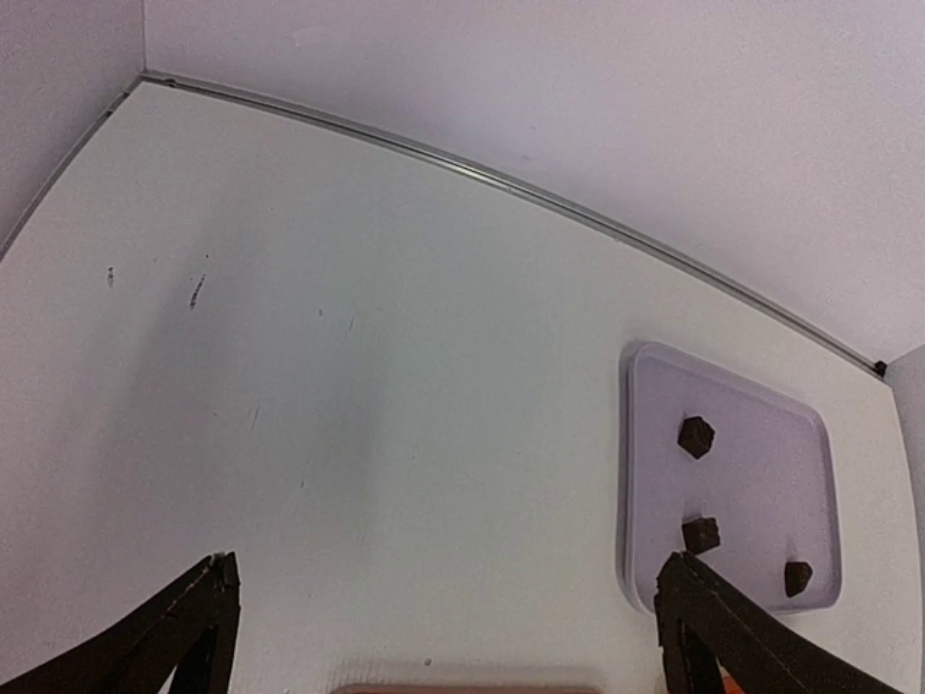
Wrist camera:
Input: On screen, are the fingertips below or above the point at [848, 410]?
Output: The fingertips appear below the point at [848, 410] in the camera image.
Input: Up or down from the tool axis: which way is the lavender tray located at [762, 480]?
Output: It's down in the gripper's frame.
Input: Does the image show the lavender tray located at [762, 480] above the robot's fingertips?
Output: Yes.
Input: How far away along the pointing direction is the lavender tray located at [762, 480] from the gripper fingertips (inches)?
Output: Still 8.9 inches.
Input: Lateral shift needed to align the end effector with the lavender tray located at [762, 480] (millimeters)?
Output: Roughly 290 millimeters right.
